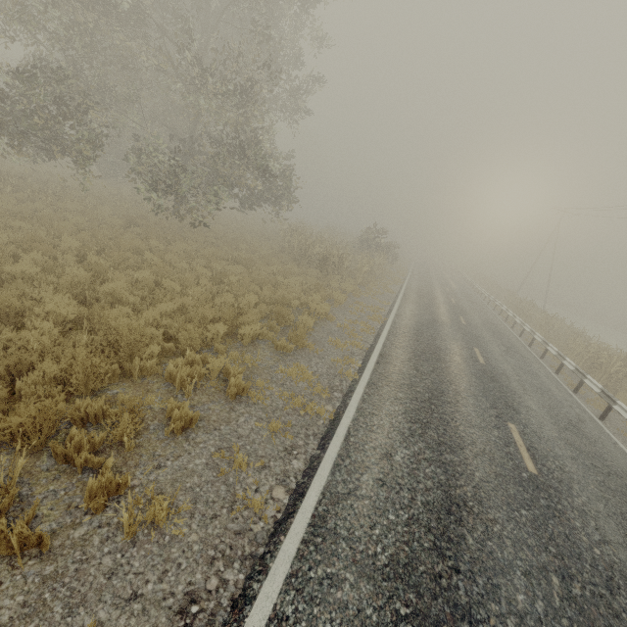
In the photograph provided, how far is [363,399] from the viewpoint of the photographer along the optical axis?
684 cm

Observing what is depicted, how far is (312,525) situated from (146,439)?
2.53 m

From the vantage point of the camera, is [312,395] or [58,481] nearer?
[58,481]

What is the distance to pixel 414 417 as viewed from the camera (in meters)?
6.67

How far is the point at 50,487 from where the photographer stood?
3.45 metres

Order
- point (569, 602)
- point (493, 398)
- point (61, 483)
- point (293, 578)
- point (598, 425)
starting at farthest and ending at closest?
1. point (598, 425)
2. point (493, 398)
3. point (569, 602)
4. point (61, 483)
5. point (293, 578)

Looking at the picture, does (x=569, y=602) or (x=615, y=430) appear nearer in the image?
(x=569, y=602)

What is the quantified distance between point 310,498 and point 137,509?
6.71ft

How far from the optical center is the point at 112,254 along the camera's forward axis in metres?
9.60

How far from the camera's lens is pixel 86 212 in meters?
12.9

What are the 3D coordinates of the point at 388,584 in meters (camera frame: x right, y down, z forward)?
(0.81, 2.94, 3.40)

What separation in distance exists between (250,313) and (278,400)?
3.24 metres

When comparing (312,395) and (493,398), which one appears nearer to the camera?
(312,395)

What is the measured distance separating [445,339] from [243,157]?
1209 cm

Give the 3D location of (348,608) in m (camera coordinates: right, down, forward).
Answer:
(0.34, 2.91, 3.09)

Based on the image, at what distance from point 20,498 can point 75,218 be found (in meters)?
11.5

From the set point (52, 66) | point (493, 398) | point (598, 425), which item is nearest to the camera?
point (493, 398)

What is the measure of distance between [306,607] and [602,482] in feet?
23.4

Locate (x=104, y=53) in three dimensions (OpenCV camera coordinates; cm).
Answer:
(-999, -1242, 1497)

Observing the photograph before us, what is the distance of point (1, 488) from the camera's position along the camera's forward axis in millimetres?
3295

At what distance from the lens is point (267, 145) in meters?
17.0
